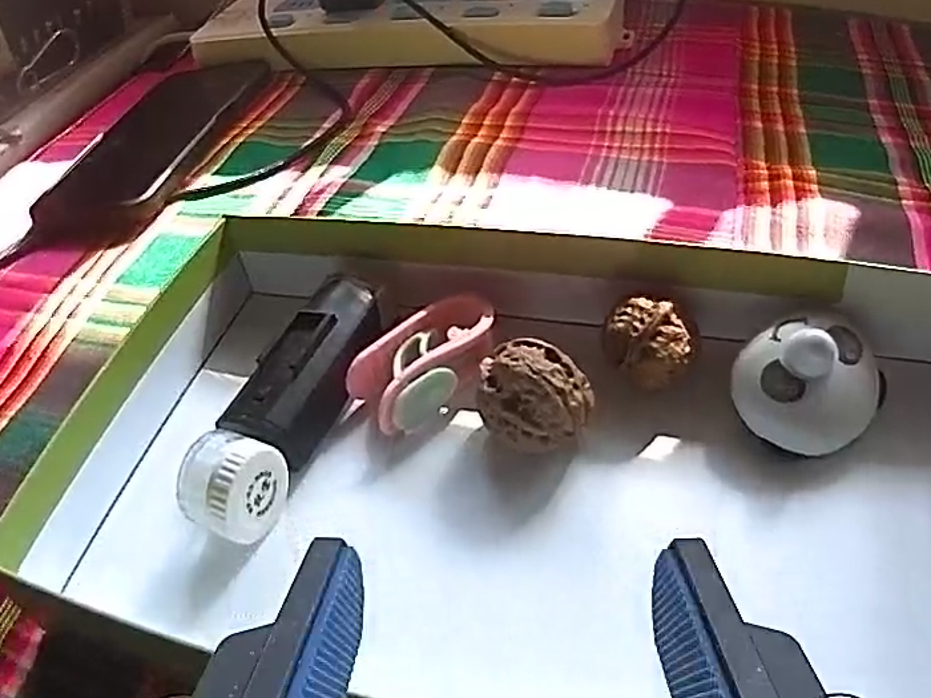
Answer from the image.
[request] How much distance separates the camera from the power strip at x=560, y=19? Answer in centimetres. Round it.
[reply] 40
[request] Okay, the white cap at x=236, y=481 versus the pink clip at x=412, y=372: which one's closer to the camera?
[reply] white cap
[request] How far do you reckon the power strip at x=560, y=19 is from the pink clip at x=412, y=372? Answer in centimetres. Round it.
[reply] 25
